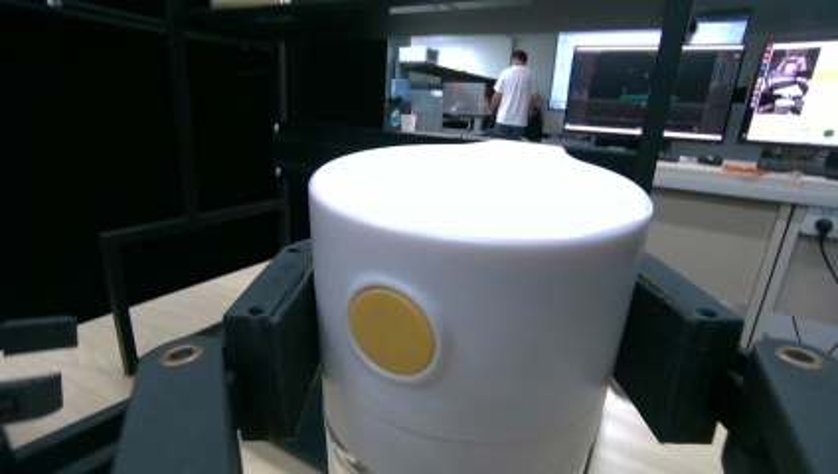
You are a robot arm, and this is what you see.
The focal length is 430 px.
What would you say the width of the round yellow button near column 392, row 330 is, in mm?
14 millimeters
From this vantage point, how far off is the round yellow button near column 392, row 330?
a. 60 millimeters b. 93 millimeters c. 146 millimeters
a.
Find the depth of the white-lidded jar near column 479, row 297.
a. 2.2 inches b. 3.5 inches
a.
